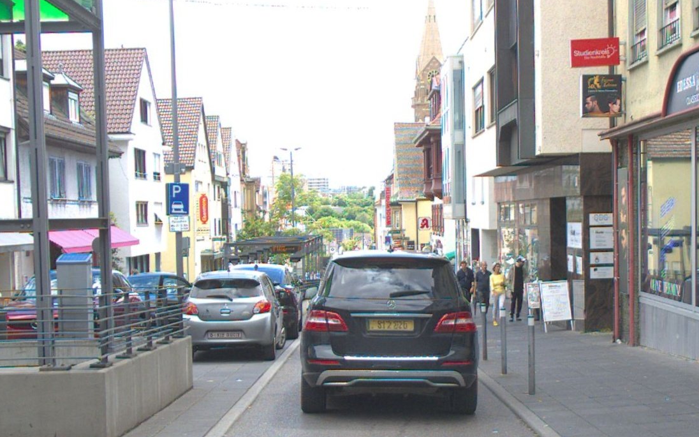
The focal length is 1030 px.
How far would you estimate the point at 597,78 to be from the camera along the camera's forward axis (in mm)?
17955

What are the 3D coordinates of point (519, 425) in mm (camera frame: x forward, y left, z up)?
(10252, -1714, -1990)

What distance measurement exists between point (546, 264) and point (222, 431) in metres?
19.5

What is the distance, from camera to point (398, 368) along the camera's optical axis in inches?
400

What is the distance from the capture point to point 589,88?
17931mm

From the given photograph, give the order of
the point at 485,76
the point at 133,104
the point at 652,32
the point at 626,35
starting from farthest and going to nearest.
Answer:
the point at 133,104 > the point at 485,76 > the point at 626,35 > the point at 652,32

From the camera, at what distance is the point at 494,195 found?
125 ft

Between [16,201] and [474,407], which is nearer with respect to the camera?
[474,407]

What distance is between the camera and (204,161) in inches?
3130

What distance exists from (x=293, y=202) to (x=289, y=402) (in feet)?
152

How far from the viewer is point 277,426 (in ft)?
33.3

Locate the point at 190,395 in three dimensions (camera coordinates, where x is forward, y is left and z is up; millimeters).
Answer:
(12642, 1955, -2071)

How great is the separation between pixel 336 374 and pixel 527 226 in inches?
767

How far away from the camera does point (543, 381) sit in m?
13.5

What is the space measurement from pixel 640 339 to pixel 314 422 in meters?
8.99

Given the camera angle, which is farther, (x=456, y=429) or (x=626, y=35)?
(x=626, y=35)

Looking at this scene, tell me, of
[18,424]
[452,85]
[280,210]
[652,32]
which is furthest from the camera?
[280,210]

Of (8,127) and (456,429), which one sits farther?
(8,127)

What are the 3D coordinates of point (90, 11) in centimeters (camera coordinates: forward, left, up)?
(1179, 290, 221)

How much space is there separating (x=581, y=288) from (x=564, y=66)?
4.84m

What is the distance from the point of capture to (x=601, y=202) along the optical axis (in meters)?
21.9

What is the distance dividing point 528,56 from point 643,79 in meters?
5.73

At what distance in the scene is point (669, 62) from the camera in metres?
15.7
